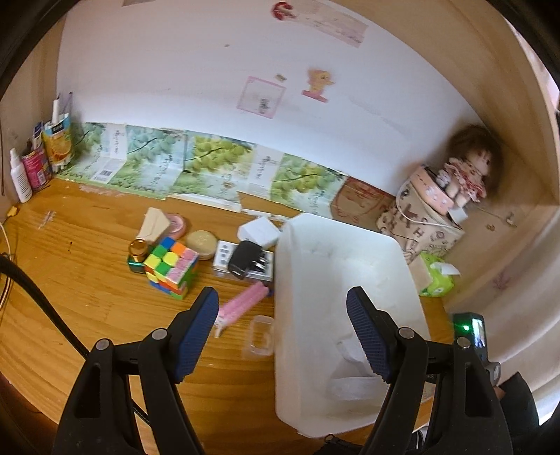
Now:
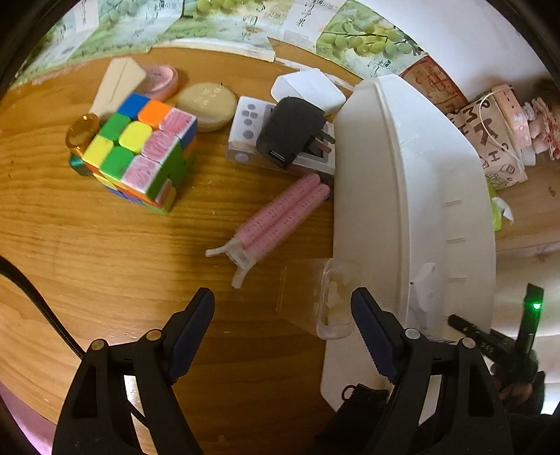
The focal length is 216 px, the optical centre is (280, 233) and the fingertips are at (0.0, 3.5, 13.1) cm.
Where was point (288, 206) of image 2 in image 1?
[244, 298]
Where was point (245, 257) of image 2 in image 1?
[221, 321]
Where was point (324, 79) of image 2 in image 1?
[268, 224]
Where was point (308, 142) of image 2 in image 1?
[254, 265]
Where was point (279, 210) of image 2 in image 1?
[239, 300]
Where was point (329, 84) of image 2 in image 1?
[271, 226]
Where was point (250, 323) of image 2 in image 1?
[225, 360]
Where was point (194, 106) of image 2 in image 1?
[195, 244]
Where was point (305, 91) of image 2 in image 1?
[256, 234]
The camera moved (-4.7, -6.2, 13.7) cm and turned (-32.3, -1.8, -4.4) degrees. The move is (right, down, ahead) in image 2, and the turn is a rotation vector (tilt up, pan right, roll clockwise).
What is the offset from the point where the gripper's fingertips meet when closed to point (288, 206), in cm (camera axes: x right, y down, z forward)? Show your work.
Match in image 1: (244, 298)
Lens distortion: too large to triangulate
Estimated depth ≈ 15.5 cm
Right of the camera = (x − centre x) × depth ÷ focal length = (288 − 280) × 15.5 ÷ 216 = 0.6 cm
Down from the camera = (y − centre y) × depth ÷ focal length = (206 − 233) × 15.5 ÷ 216 = -1.9 cm
Offset = (right, down, depth) − fingertips = (0.6, -1.9, 15.5) − (0.0, 3.5, 13.1) = (0.6, -5.4, 2.4) cm
Between the fingers? no
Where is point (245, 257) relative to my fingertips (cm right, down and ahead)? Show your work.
Match in image 1: (221, 321)
Lens distortion: too large to triangulate
Estimated depth ≈ 13.8 cm
Right of the camera = (x − centre x) × depth ÷ focal length = (245 − 280) × 13.8 ÷ 216 = -2.2 cm
Down from the camera = (y − centre y) × depth ÷ focal length = (257 − 233) × 13.8 ÷ 216 = 1.5 cm
Offset = (right, down, depth) − fingertips = (-2.2, 1.5, 13.8) − (0.0, 3.5, 13.1) = (-2.2, -2.0, 0.7) cm
Between the fingers? maybe
